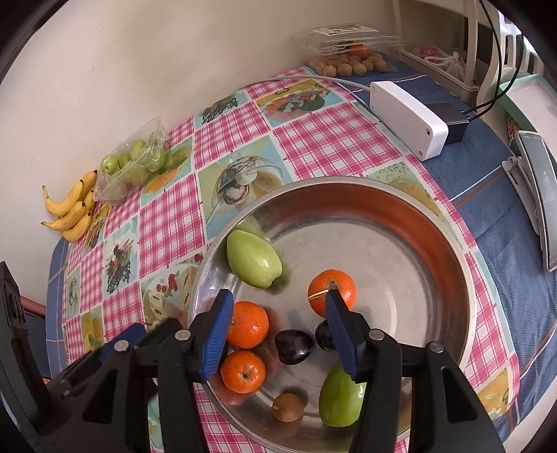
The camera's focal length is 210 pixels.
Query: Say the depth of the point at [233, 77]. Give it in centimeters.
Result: Looks like 32.8cm.
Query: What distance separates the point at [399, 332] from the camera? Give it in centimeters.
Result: Maybe 13.8cm.
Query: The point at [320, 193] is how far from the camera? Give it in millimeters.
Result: Roughly 178mm.
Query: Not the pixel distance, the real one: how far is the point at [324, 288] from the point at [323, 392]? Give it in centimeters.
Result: About 7.7cm.
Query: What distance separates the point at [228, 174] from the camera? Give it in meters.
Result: The camera is 0.257m from the point at [228, 174].
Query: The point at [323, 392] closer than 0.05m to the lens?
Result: No
